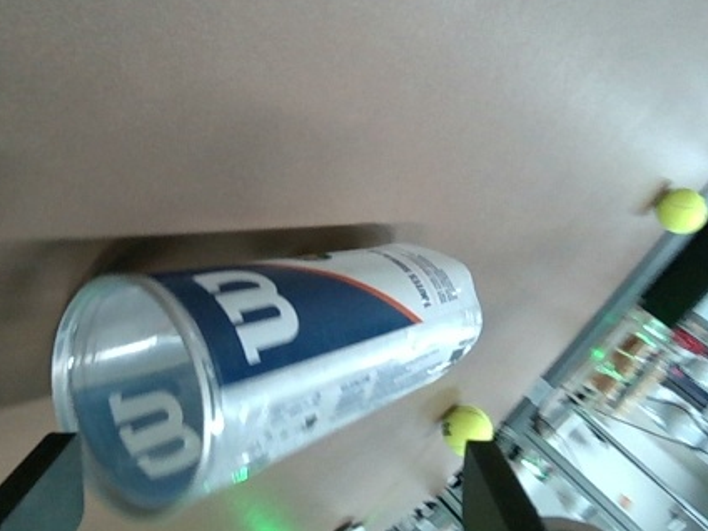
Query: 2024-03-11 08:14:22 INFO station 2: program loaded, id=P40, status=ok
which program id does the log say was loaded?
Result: the log says program P40 was loaded.
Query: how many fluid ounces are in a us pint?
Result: 16 fluid ounces
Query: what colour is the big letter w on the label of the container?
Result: white
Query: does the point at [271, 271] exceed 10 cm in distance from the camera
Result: yes
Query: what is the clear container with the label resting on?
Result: a plain beige-grey surface
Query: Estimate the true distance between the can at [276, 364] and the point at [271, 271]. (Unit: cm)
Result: 3.9 cm
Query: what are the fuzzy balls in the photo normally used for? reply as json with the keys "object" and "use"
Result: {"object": "tennis ball", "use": "playing tennis"}
